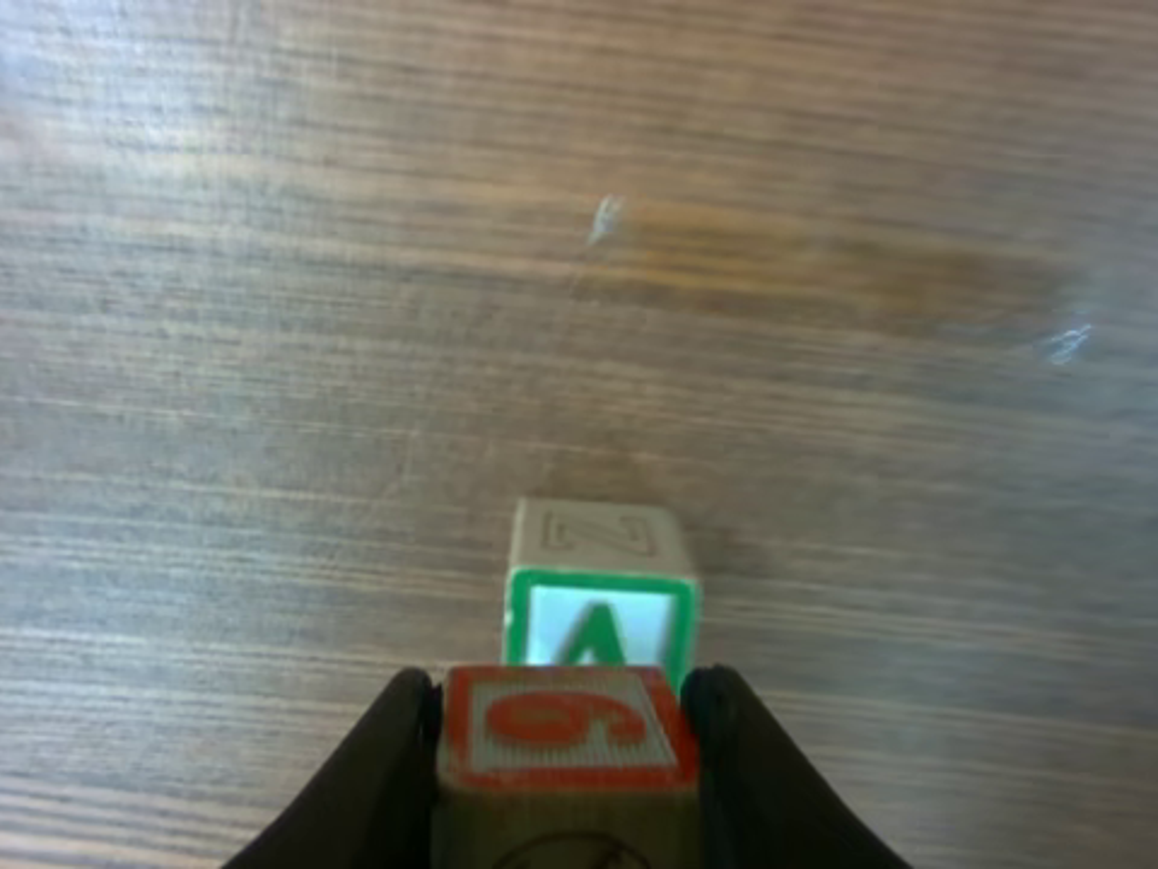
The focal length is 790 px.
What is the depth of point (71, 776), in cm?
16.8
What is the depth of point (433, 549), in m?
0.15
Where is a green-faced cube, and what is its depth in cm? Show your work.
Pixel: (604, 580)
Edge pixels: (510, 576), (697, 600)
Size in pixels = sqrt((697 - 510)^2 + (600 - 576)^2) = 189 px
Physical size ≈ 2.9 cm
Depth = focal length * physical size / size in pixels = 790 * 2.9 / 189 = 12.1 cm
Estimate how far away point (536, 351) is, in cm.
14.2
